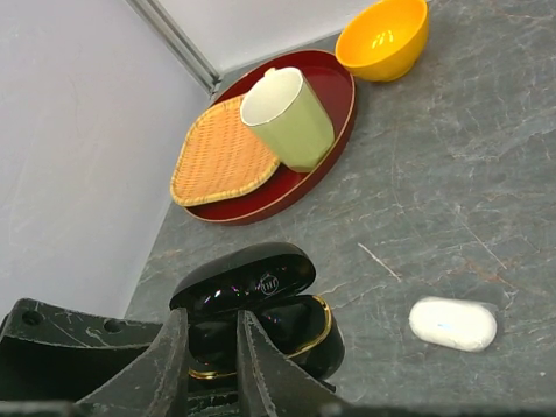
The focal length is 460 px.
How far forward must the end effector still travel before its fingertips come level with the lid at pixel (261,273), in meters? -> approximately 0.016 m
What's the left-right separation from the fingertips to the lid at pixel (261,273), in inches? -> right 0.6 in
